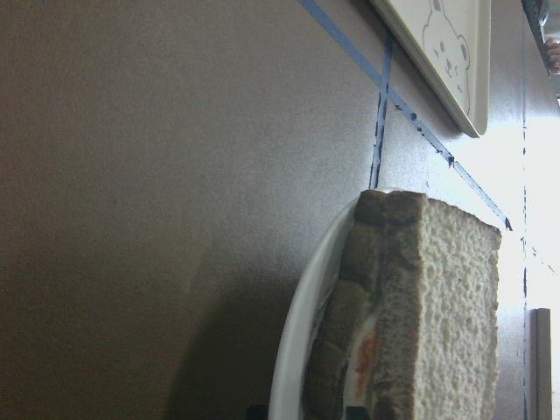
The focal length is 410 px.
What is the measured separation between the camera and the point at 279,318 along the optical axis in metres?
0.186

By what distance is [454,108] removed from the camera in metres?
0.350

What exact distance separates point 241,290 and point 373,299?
0.176 ft

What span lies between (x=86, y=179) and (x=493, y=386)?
0.661 feet

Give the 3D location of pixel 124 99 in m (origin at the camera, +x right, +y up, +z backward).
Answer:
(-0.053, 0.038, -0.138)

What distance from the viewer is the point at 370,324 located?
0.149 metres

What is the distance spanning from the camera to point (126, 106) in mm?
138

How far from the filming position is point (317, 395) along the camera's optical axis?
14.7cm

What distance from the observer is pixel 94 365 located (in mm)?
124

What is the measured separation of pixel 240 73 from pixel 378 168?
0.398ft

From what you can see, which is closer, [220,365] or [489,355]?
[220,365]

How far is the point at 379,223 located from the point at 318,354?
5.5 centimetres

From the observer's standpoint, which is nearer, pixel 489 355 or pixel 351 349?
pixel 351 349

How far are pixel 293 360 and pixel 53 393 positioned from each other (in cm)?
7.3

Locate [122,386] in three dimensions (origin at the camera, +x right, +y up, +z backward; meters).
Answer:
(-0.050, -0.056, -0.130)

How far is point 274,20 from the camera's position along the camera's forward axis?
0.646ft

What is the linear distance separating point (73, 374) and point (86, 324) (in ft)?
0.048

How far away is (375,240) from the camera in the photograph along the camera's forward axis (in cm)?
15.9

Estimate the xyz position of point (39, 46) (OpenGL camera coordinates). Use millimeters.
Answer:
(-71, 49, -119)

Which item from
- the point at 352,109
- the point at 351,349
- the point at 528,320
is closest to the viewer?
the point at 351,349

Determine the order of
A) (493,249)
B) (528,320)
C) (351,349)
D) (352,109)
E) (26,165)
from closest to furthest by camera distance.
(26,165)
(351,349)
(493,249)
(352,109)
(528,320)

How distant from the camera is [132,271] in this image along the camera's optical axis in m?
0.135
